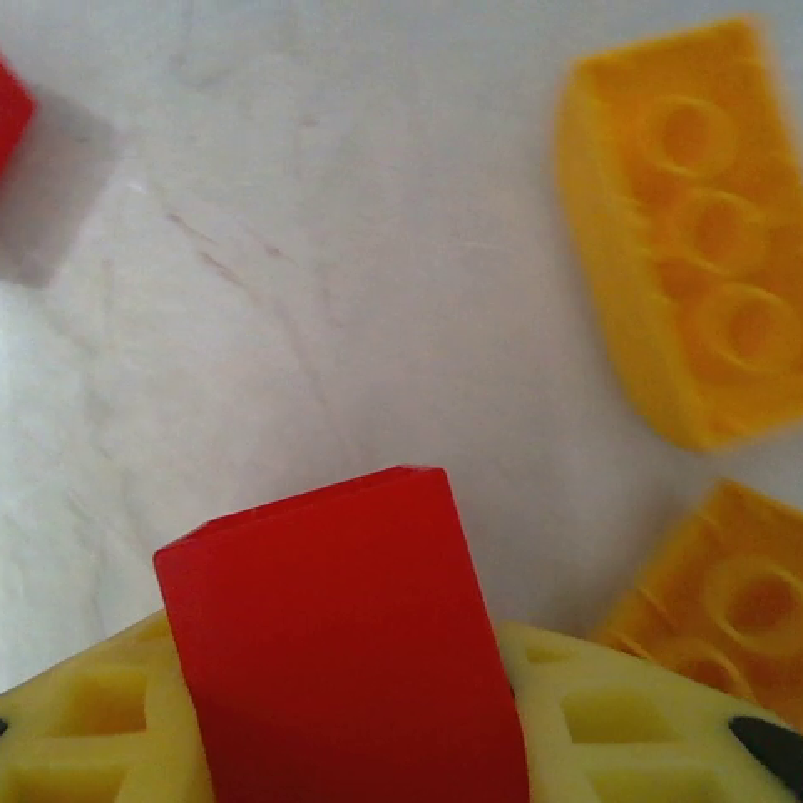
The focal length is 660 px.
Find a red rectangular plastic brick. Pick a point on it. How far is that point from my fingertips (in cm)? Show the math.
Where the fingertips would meet: at (369, 651), depth ≈ 9.3 cm
Red rectangular plastic brick: at (342, 668), depth ≈ 6.2 cm
Forward = object depth - fingertip depth = 6.2 - 9.3 = -3.1 cm
Right of the fingertips ≈ -0.3 cm
Down from the fingertips ≈ -1.0 cm
Straight-line distance = √(forward² + right² + down²) = √((-3.1)² + (-0.3)² + (-1.0)²) = 3.3 cm
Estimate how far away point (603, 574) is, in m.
0.119
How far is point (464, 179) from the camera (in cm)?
12.1
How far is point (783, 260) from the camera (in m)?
0.102
